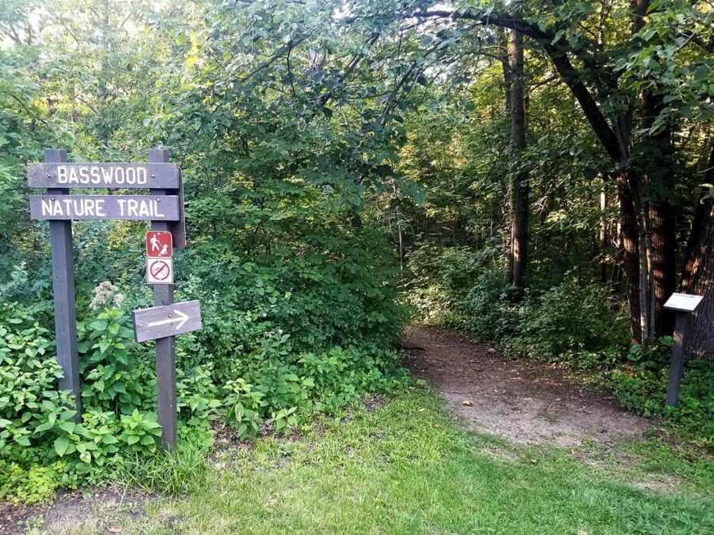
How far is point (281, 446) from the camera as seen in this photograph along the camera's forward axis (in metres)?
4.01

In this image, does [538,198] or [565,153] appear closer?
[565,153]

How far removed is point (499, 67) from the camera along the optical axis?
416 inches

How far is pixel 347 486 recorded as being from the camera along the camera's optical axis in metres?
3.44

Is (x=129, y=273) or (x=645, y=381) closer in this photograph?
(x=129, y=273)

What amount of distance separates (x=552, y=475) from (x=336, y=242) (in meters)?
3.64

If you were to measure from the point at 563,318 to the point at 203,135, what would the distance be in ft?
24.7

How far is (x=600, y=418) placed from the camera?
5.24 metres

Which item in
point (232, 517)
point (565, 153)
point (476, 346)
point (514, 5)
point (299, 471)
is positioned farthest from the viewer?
point (476, 346)

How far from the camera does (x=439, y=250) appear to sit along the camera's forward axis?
51.9ft

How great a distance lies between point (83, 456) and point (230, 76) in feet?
12.7

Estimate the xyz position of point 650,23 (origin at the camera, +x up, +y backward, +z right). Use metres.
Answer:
(1.98, -3.70, 2.39)

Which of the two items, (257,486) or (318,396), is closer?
(257,486)

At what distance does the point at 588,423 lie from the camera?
5.10m

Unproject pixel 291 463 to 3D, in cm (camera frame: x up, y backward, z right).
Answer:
(-159, -376, -53)

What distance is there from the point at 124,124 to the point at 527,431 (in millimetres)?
8000

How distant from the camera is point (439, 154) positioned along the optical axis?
13579 millimetres

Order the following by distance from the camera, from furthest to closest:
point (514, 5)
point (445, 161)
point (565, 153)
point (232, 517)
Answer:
point (445, 161), point (565, 153), point (514, 5), point (232, 517)

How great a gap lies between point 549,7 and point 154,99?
4926 mm

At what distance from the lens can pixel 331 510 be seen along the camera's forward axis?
3140 millimetres

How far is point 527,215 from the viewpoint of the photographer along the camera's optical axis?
11.2m

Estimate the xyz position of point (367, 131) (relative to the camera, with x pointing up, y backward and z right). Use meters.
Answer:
(1.67, -5.67, 0.13)

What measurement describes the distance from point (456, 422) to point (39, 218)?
14.0ft
